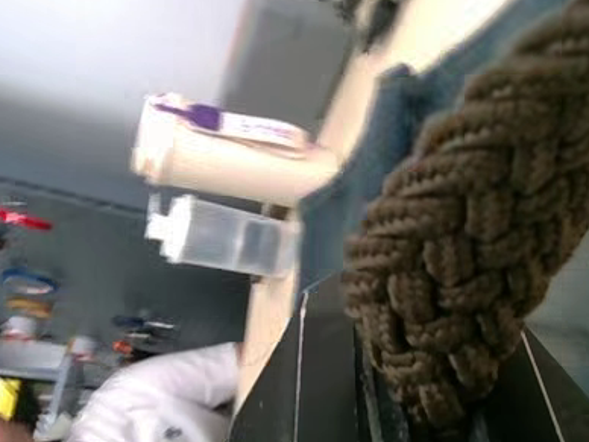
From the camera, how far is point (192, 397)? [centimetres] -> 98.4 cm
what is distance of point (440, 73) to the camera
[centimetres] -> 40.6 cm
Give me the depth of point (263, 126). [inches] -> 22.9 in
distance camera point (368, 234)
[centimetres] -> 6.3 cm
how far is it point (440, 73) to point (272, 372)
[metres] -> 0.375 m
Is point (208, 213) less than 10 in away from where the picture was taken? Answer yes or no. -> no
